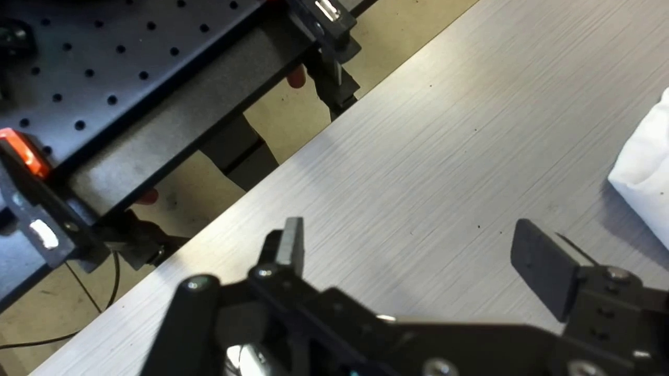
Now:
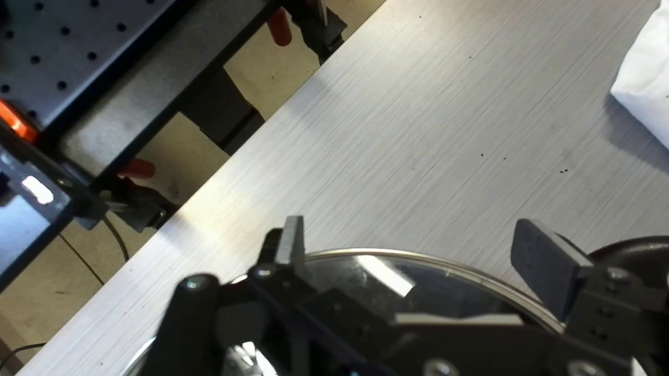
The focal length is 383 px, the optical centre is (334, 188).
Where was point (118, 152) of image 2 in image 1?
[125, 194]
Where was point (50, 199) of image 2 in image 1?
[55, 244]
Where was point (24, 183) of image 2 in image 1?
[32, 225]
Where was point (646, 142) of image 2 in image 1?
[639, 231]
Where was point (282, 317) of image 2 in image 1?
on the gripper
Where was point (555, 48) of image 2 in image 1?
[558, 129]
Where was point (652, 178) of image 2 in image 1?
[642, 267]
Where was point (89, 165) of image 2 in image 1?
[95, 203]
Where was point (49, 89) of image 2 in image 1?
[67, 127]
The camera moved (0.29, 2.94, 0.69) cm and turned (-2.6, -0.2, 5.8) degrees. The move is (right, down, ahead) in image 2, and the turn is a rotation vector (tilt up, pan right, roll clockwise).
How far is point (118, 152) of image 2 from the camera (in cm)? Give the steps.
Same point in image 1: (125, 194)
Lens distortion: small
With the camera's turn undone = (125, 194) rotated by (2.6, 0.2, -5.8) degrees = (128, 198)
Disparity in y = 198 - 152 = 46 px
Pixels from centre = 198 - 188 = 10 px
Depth = (focal length * move down - pixels from centre * move ahead) / disparity = (383 * 2.94 - 10 * 0.69) / 46 = (1126.02 - 6.9) / 46 = 1119.12 / 46 = 24.3 cm
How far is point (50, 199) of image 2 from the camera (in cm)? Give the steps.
Same point in image 1: (55, 244)
Lens distortion: small
With the camera's turn undone = (55, 244) rotated by (2.6, 0.2, -5.8) degrees = (65, 254)
Disparity in y = 254 - 199 = 55 px
Pixels from centre = 254 - 188 = 66 px
Depth = (focal length * move down - pixels from centre * move ahead) / disparity = (383 * 2.94 - 66 * 0.69) / 55 = (1126.02 - 45.54) / 55 = 1080.48 / 55 = 19.6 cm
